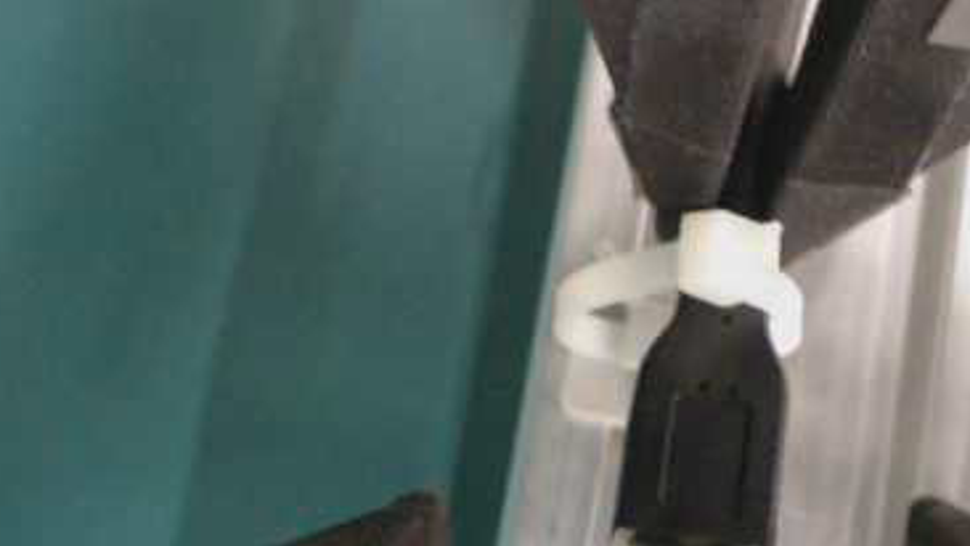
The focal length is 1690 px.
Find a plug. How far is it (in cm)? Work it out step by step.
Location: (700, 451)
Opposite edges: (620, 477), (775, 498)
Apparent span = √((775 − 620)² + (498 − 477)²) = 156 px
Physical span ≈ 1.4 cm
Distance = focal length × physical span ÷ apparent span = 1690 × 1.4 ÷ 156 = 15.2 cm
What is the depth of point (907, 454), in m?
0.214
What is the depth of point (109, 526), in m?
0.219
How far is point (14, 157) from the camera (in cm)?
22.9
